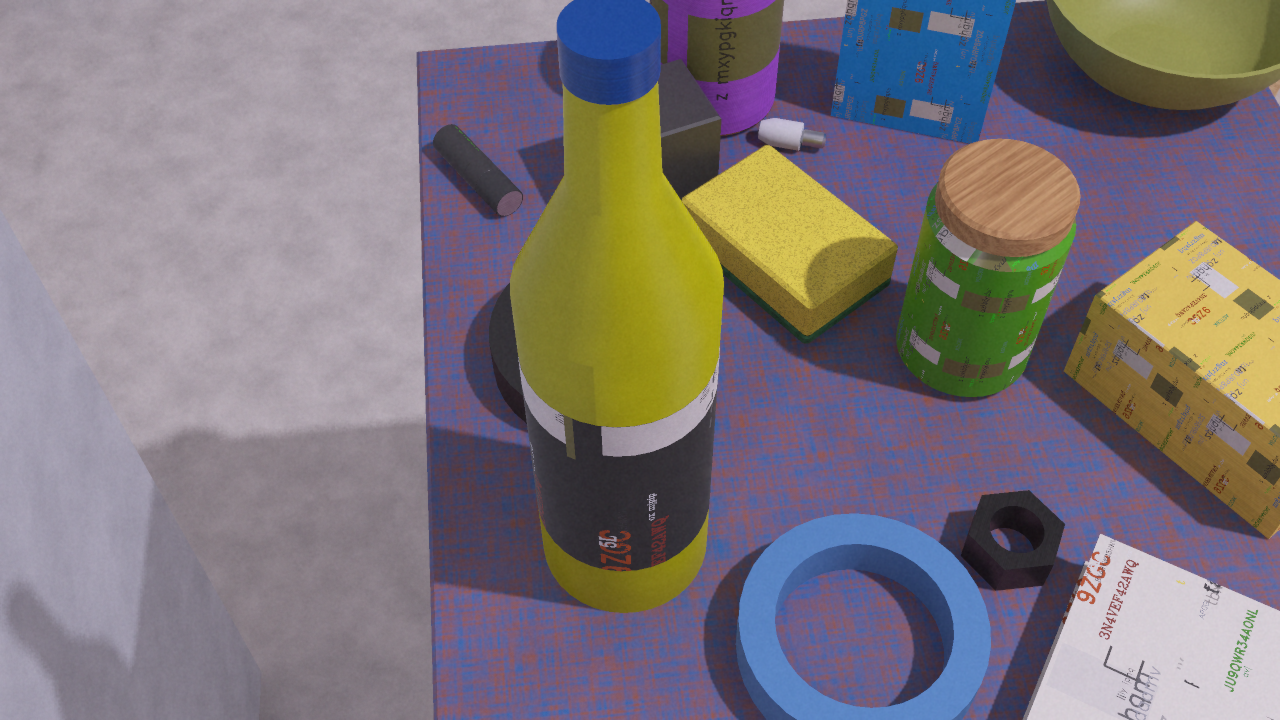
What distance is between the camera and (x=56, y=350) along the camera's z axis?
99.3cm

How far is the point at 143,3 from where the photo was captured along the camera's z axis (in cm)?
222.3

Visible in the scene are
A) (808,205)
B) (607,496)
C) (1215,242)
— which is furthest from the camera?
(808,205)

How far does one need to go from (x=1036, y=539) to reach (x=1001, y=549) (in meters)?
0.027

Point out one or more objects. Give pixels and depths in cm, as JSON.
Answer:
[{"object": "battery", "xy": [478, 170], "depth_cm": 74.8}, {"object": "bottle", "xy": [618, 331], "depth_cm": 45.1}]

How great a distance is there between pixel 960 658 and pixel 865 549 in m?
0.064

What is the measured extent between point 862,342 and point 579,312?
0.282 meters

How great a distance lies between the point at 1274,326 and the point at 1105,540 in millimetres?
131

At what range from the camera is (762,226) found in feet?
2.307

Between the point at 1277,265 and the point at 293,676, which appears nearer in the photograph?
the point at 1277,265

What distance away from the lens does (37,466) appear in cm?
93.6

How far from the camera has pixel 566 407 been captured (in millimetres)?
486

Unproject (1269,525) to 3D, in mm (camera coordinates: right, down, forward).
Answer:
(289, 76, 622)

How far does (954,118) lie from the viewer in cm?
77.0

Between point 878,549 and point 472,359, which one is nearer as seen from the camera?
point 878,549

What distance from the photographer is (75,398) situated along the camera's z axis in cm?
102.2

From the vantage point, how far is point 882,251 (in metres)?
0.693

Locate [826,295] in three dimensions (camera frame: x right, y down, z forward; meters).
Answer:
(0.093, -0.032, 0.676)
